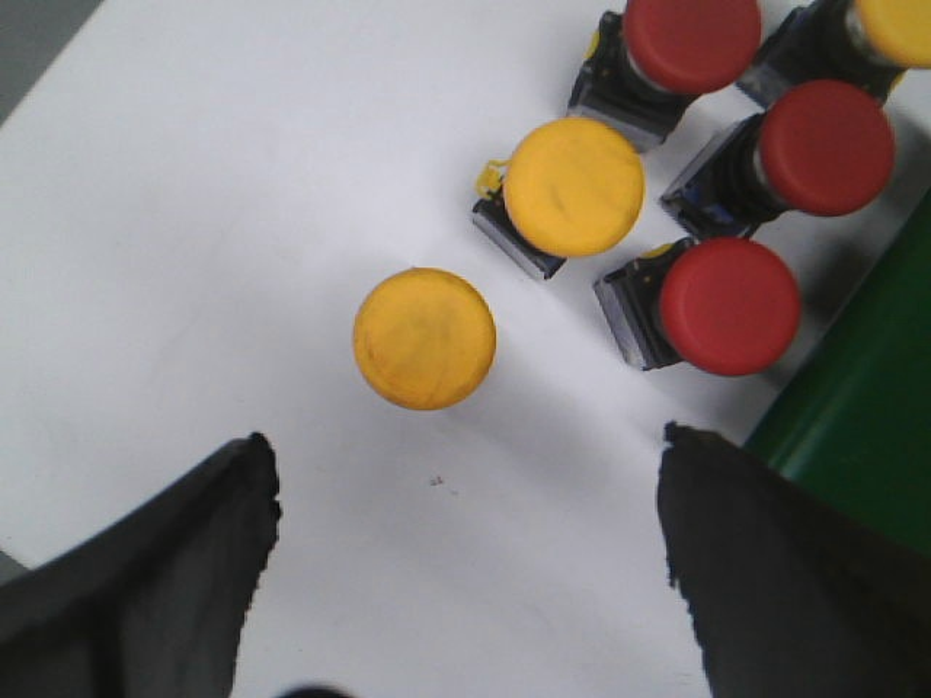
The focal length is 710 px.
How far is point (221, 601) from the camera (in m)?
0.098
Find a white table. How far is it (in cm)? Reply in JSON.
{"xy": [191, 218], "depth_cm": 25.7}
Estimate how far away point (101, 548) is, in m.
0.079
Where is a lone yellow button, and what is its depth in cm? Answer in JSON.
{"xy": [424, 339], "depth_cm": 19.3}
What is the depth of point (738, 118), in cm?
27.5
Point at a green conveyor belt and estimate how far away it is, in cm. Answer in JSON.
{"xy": [858, 422], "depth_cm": 20.8}
